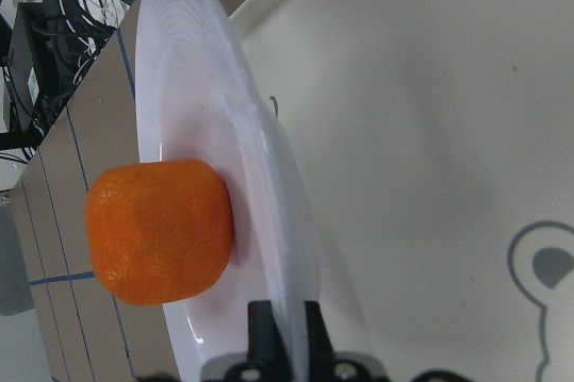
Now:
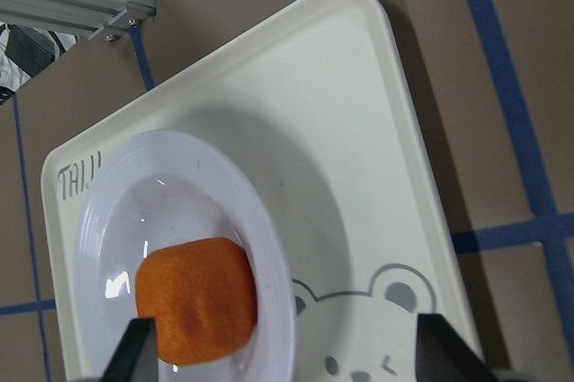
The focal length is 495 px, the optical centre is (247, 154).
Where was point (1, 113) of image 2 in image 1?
[108, 51]
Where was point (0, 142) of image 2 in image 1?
[113, 84]
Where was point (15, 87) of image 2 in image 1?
[119, 23]
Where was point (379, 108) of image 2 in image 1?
out of view
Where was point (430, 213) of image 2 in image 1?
out of view
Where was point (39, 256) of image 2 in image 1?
hidden
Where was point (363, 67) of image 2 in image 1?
out of view
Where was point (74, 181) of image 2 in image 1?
hidden
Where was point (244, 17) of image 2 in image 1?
out of view
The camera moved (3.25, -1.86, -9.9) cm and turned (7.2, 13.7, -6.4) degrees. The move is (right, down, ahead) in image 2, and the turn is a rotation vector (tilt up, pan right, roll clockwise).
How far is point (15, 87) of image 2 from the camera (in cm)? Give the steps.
In image 1: (119, 23)
Lens distortion: small
Corrected for the turn = (119, 23) rotated by (-7.2, -13.7, 6.4) degrees = (1, 58)
Parallax in y = 58 − 87 = -29 px
Pixels from centre = 58 − 154 = -96 px
Depth = (focal length × move down − pixels from centre × move ahead) / parallax = (495 × (-1.86) − (-96) × (-9.9)) / (-29) = (-920.7 − 950.4) / (-29) = -1871.1 / (-29) = 64.5 cm
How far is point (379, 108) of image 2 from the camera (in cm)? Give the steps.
In image 1: out of view, so can't triangulate
Estimated depth ≈ 26.1 cm
